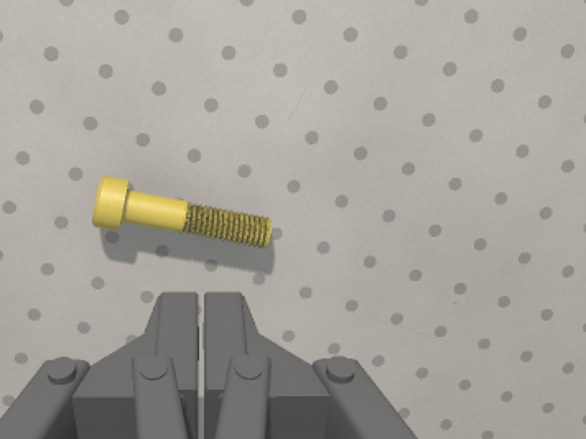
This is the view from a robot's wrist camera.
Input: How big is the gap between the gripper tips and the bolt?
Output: Looks like 28 millimeters.
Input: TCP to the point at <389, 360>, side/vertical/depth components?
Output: To get to the point at <389, 360>: 51 millimeters to the right, 41 millimeters down and 26 millimeters forward.
